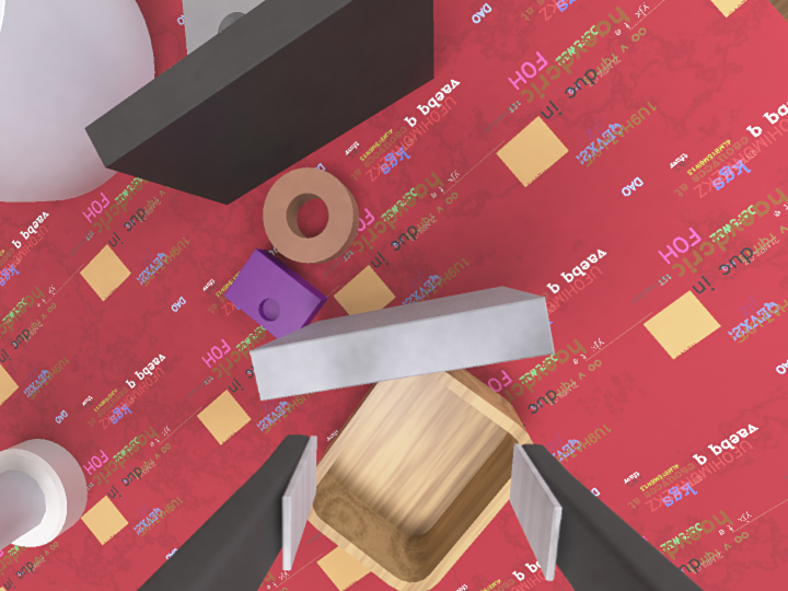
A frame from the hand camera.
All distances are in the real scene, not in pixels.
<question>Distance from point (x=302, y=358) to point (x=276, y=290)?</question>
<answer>10.2 cm</answer>
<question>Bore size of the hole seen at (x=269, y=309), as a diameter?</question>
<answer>1.7 cm</answer>
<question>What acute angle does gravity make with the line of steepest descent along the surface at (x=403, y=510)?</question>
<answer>90°</answer>
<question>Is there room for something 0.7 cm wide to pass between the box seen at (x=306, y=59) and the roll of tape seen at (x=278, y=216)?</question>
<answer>yes</answer>
